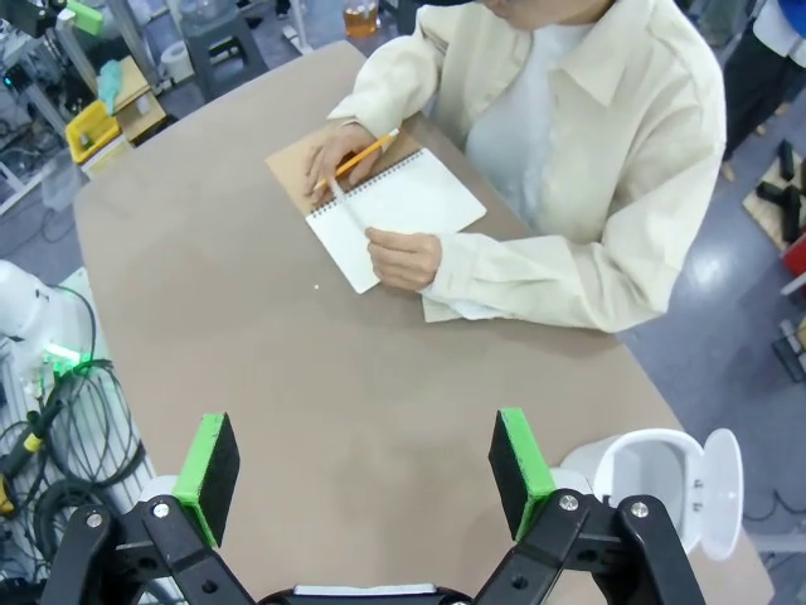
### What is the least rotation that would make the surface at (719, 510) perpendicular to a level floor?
22°

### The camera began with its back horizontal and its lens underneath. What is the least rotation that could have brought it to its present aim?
22°

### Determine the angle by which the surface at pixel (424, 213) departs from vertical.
90°

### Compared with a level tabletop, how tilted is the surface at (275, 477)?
0°

